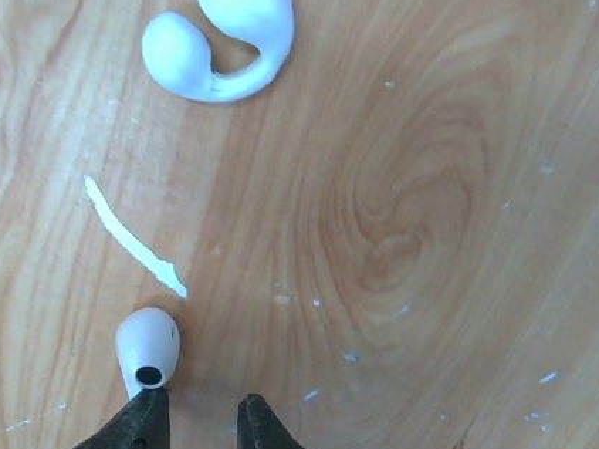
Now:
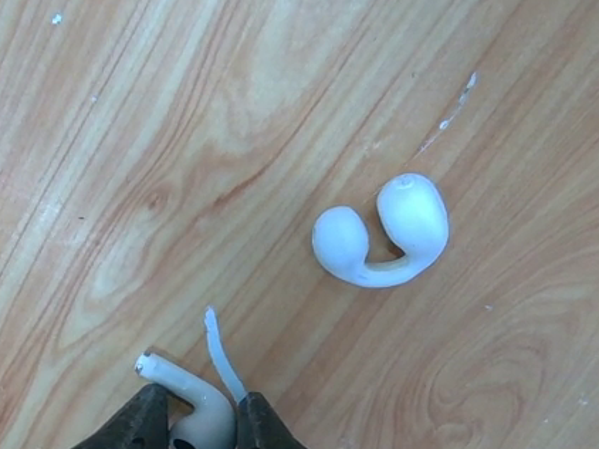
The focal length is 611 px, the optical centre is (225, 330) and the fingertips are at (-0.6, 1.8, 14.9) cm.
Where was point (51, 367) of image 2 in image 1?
out of view
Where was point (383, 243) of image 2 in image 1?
[237, 45]
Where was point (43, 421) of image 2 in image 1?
out of view
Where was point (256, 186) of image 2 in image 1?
[80, 25]
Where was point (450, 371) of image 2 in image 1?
[370, 174]
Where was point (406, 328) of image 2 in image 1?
[301, 138]
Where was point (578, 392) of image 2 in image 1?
[537, 159]
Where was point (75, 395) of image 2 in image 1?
[1, 305]
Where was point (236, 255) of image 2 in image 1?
[90, 109]
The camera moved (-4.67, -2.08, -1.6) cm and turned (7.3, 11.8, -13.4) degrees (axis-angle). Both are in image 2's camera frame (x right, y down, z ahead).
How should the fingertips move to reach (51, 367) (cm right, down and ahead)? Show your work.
Match in image 1: out of view, so can't triangulate
Estimated depth: about 15.0 cm
Right of the camera = (x - centre x) * depth / focal length = (51 - 225) * 15.0 / 611 = -4.3 cm
Down from the camera = (y - centre y) * depth / focal length = (367 - 330) * 15.0 / 611 = 0.9 cm
Offset = (right, down, depth) - fingertips = (-4.3, 0.9, 15.0) - (-0.6, 1.8, 14.9) = (-3.7, -0.9, 0.1) cm
Is that point where the fingertips would close? maybe
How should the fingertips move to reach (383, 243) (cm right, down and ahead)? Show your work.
Match in image 1: (237, 45)
Lens distortion: small
Without the rotation = (237, 45) rotated by (-7.3, -11.8, 13.4) degrees = (168, 129)
Disparity in x = 168 - 383 = -215 px
Pixels from centre = 168 - 225 = -57 px
Depth = (focal length * move right - pixels from centre * move ahead) / disparity = (611 * (-4.67) - (-57) * (-1.6)) / (-215) = (-2853.37 - 91.2) / (-215) = -2944.57 / (-215) = 13.7 cm
Right of the camera = (x - centre x) * depth / focal length = (383 - 225) * 13.7 / 611 = 3.5 cm
Down from the camera = (y - centre y) * depth / focal length = (243 - 330) * 13.7 / 611 = -2.0 cm
Offset = (right, down, depth) - fingertips = (3.5, -2.0, 13.7) - (-0.6, 1.8, 14.9) = (4.1, -3.8, -1.2) cm
Is that point where the fingertips would close? no
